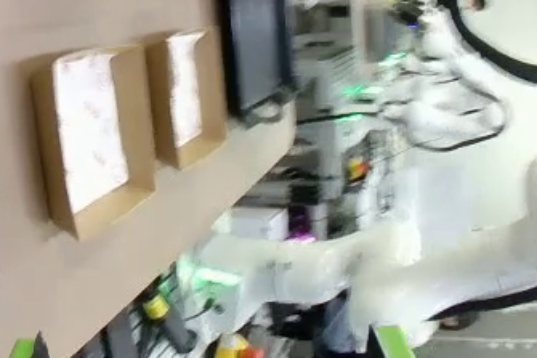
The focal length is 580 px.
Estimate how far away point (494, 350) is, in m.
4.163
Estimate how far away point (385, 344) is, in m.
0.133
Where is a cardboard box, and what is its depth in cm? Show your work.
Location: (178, 151)
Edges: (182, 33), (194, 162)
Apparent span = √((194 - 182)² + (162 - 33)²) = 130 px
Real span ≈ 14.6 cm
Depth = focal length × real span / apparent span = 580 × 14.6 / 130 = 65.1 cm
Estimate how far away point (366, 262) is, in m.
0.954
